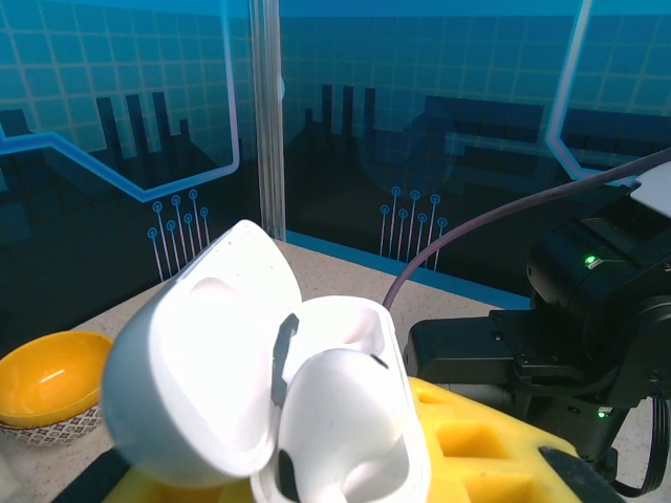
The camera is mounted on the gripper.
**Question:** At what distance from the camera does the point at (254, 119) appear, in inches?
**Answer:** 31.1 in.

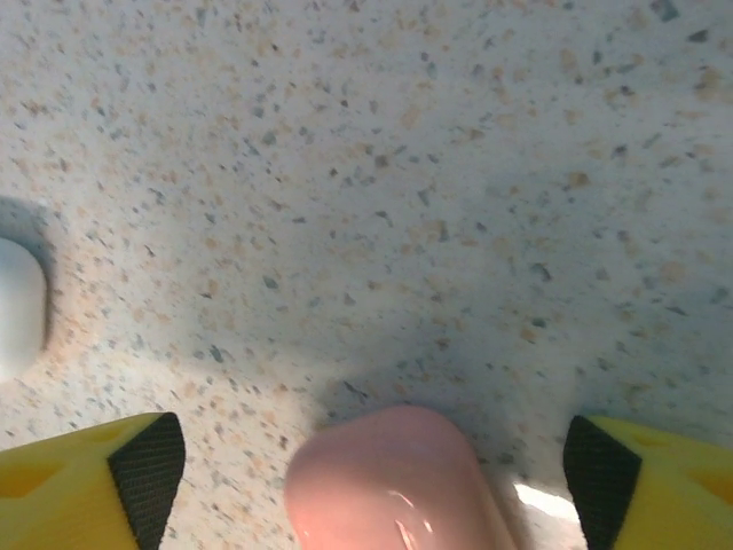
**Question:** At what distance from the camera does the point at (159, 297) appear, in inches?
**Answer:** 4.9 in.

